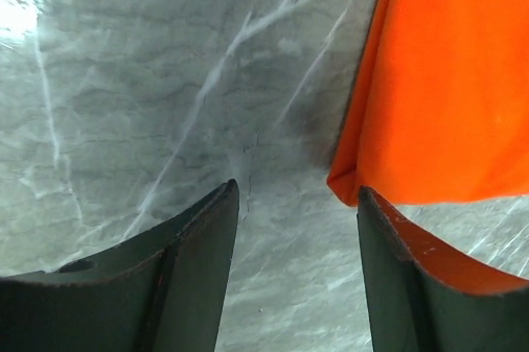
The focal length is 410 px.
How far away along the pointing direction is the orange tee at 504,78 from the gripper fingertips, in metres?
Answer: 0.049 metres
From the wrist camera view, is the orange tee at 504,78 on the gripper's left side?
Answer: No
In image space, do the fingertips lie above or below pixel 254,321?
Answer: Above
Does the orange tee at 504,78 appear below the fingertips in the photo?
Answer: No
